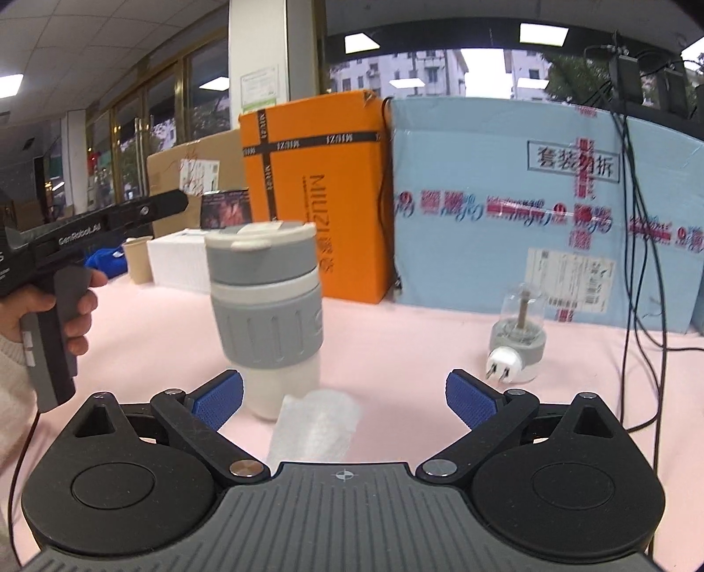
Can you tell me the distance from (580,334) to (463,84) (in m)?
3.684

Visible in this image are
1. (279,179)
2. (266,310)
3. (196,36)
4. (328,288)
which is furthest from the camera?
(196,36)

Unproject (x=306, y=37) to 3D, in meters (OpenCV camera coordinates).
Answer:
(-0.249, -1.785, 1.765)

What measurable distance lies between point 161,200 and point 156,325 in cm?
30.8

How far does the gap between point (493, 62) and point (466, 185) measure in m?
3.721

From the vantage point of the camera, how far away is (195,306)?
0.506 metres

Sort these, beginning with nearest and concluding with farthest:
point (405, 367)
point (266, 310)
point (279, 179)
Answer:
point (266, 310)
point (405, 367)
point (279, 179)

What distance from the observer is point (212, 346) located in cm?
38.4

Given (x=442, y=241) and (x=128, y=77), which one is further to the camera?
(x=128, y=77)

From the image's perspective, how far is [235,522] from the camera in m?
0.041

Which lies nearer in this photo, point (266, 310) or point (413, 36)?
point (266, 310)

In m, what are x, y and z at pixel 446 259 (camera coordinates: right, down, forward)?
(0.138, -0.046, 0.419)

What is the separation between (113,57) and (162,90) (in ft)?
2.637

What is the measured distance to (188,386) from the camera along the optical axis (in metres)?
0.307

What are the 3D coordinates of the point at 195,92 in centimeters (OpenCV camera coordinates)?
(-154.5, -212.6, 274.0)

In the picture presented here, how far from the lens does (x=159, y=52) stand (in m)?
2.486

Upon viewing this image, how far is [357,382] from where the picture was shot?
1.008ft

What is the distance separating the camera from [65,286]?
18.2cm

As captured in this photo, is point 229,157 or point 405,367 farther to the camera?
point 229,157

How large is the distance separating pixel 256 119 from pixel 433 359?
40.5 centimetres

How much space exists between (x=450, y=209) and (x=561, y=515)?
1.308 ft

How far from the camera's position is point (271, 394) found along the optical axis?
0.236 m

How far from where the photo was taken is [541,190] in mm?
337
